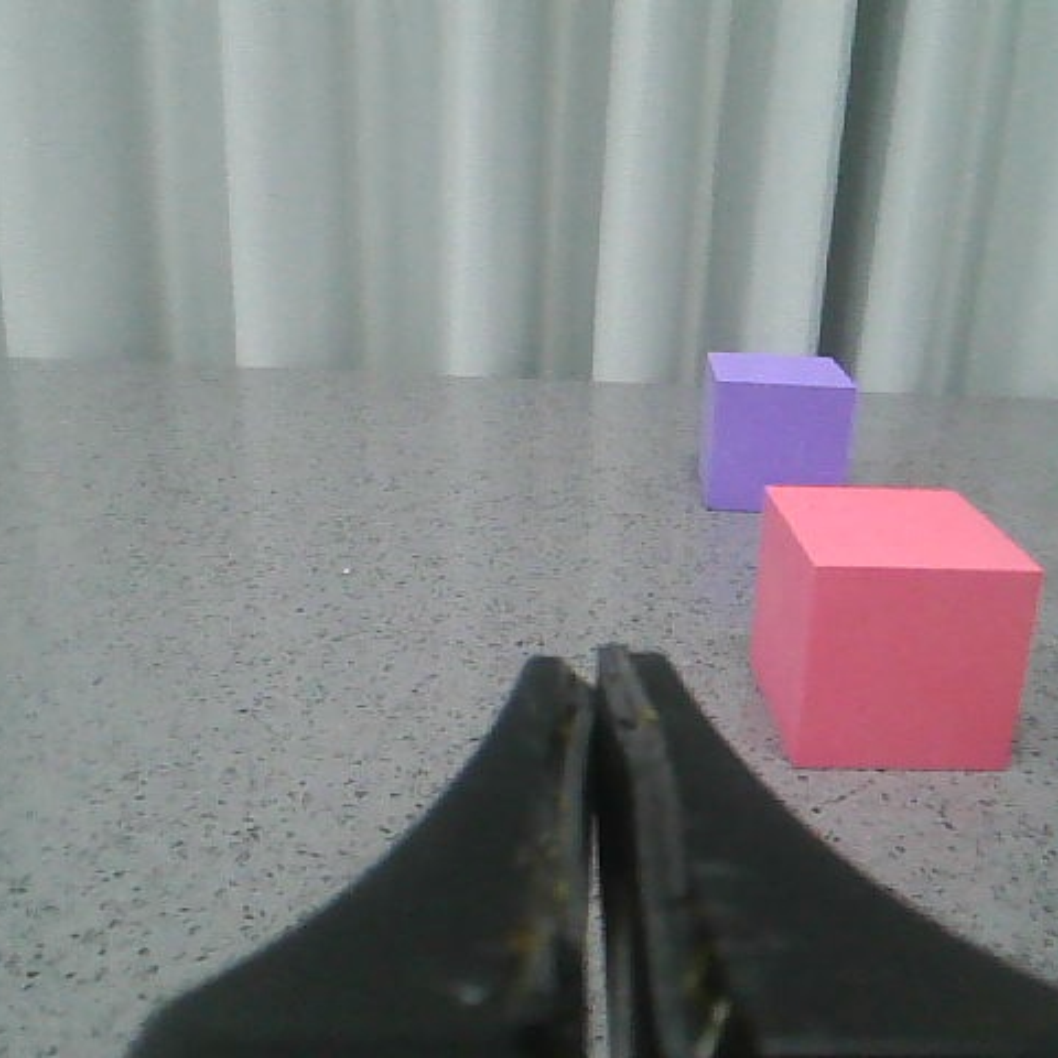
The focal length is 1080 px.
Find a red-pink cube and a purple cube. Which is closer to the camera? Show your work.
Red-pink cube: pixel (893, 596), depth ≈ 28.1 cm
Purple cube: pixel (776, 413), depth ≈ 47.3 cm
Compare the depths: 28.1 < 47.3
Closer to the camera: red-pink cube
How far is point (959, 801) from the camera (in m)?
0.286
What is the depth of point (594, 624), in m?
0.375
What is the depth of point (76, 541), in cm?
42.4
